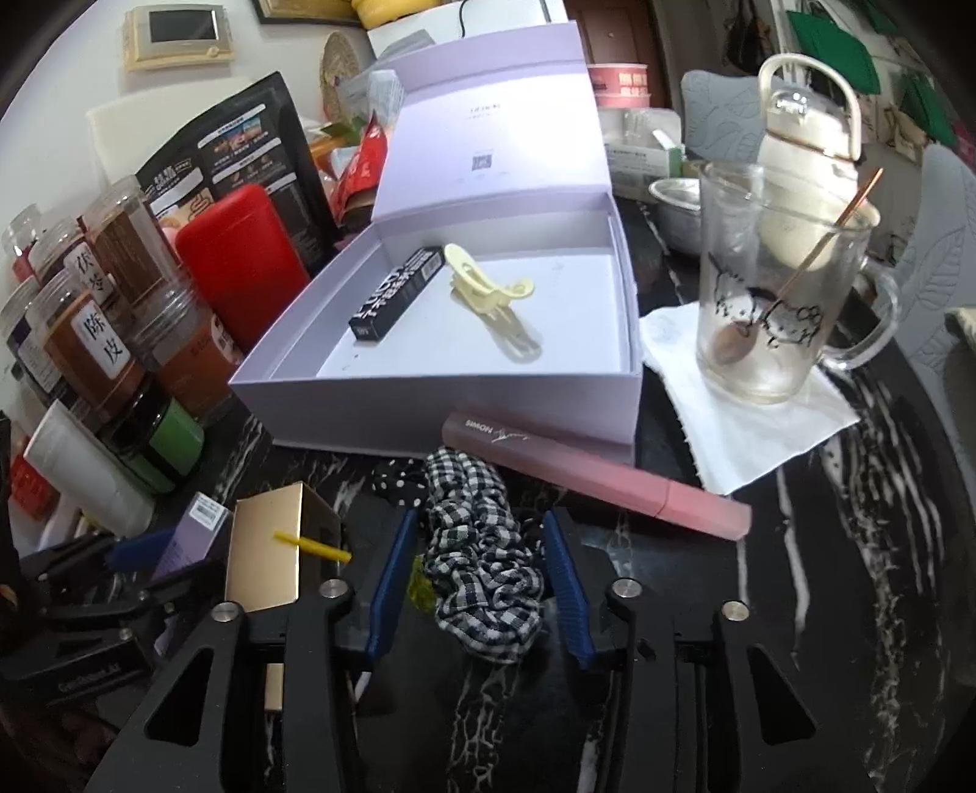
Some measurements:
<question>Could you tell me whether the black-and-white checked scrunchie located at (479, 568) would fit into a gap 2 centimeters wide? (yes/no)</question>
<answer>No.</answer>
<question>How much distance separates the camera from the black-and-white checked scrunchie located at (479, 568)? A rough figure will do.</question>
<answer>0.10 meters.</answer>
